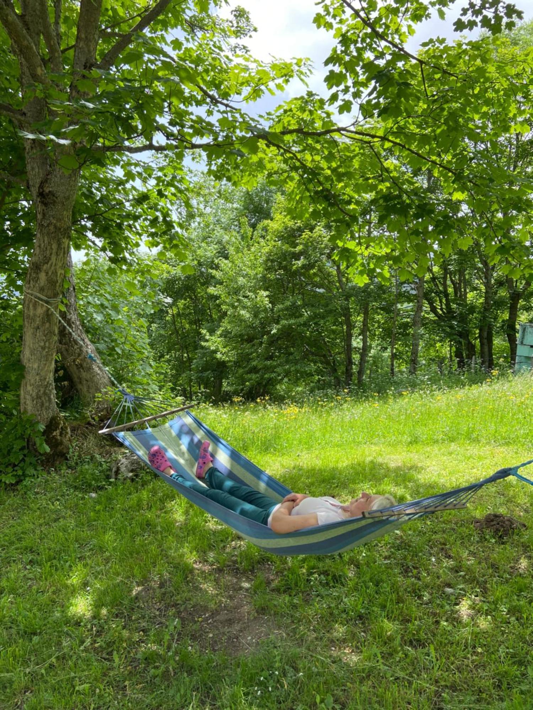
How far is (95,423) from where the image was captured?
4.13 m

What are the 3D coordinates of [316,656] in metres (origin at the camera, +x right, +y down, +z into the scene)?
(0.20, 1.25, 1.79)

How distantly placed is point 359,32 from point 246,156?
1.01 metres

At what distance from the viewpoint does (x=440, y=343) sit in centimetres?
1415

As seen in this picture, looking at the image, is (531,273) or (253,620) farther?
(531,273)

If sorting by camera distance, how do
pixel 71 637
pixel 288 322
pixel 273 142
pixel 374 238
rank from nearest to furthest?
pixel 71 637, pixel 273 142, pixel 374 238, pixel 288 322

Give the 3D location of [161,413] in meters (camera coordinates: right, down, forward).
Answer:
(-0.80, 0.44, 3.28)

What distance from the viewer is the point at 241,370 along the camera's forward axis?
10.9 meters

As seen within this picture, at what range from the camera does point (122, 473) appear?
11.8ft

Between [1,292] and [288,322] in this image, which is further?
[288,322]

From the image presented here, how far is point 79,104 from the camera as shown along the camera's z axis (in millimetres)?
1906

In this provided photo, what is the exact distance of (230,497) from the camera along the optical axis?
256 cm

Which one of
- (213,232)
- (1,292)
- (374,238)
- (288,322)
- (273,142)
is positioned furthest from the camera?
(213,232)

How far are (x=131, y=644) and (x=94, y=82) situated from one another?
2.63 m

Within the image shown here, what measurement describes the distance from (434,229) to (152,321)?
1527 cm

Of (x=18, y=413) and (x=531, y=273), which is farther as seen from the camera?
(x=18, y=413)

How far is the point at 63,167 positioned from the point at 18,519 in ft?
7.62

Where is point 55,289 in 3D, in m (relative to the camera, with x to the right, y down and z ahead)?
(-1.60, -0.50, 3.29)

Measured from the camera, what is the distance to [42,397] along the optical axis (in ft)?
11.6

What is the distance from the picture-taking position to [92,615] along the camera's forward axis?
207 cm

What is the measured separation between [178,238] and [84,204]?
2.67ft

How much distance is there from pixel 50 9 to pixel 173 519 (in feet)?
14.2

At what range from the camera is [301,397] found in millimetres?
9422
